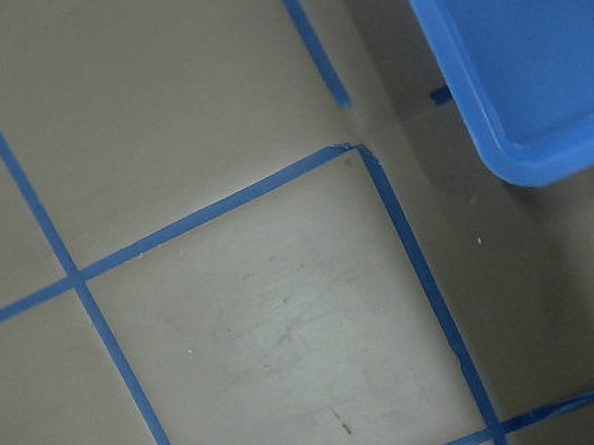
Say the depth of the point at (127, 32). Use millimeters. 478 millimeters
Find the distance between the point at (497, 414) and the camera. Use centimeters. 47.5 centimeters
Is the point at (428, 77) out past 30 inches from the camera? No
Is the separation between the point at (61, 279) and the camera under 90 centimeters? Yes
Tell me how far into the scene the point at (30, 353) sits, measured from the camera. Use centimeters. 50.6 centimeters
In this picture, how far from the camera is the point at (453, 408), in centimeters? 47.8 centimeters
